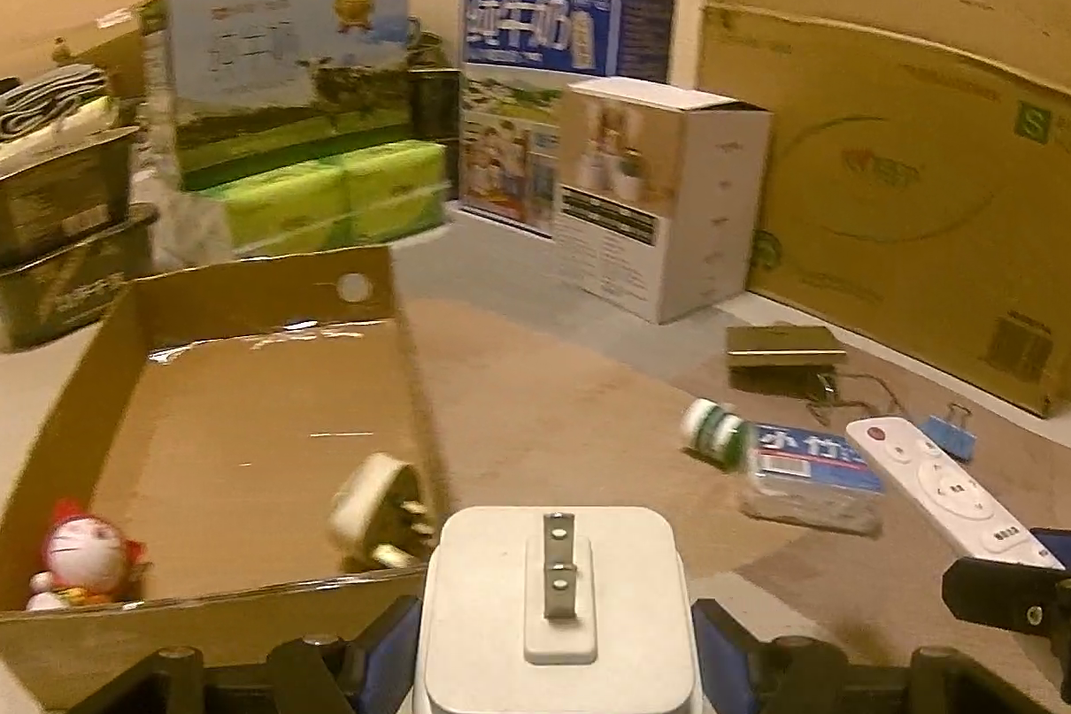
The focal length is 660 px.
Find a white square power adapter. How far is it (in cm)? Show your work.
Position in the image: (555, 665)
Endpoints: (419, 643), (694, 643)
Size in pixels = 694 - 419 = 275 px
Physical size ≈ 5.5 cm
Distance = focal length × physical size / size in pixels = 660 × 5.5 / 275 = 13.2 cm
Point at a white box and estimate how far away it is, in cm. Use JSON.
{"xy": [663, 166], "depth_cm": 46.9}
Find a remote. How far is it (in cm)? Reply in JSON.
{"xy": [977, 525], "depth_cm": 18.4}
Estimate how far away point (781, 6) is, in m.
0.460
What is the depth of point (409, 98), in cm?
66.0
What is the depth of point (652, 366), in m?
0.488
